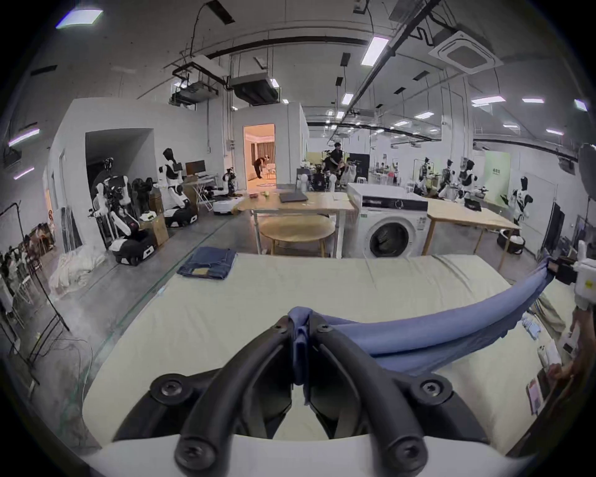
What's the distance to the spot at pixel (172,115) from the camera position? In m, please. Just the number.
3.21
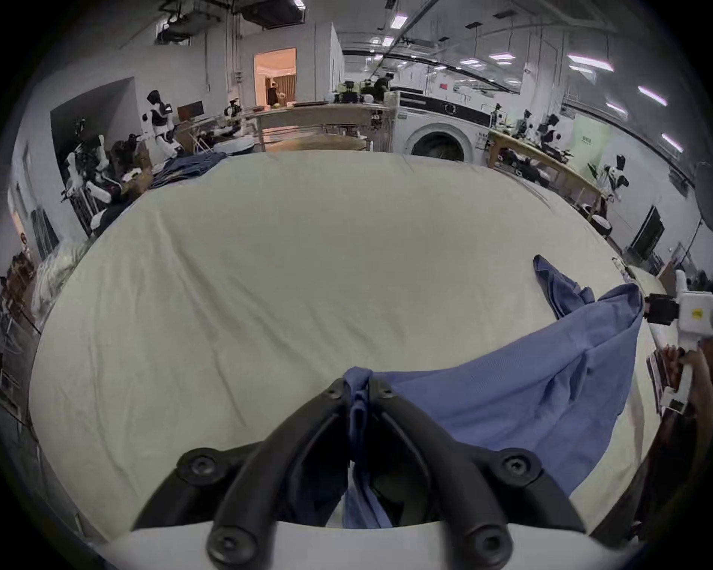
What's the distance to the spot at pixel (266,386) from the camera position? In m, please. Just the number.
0.16
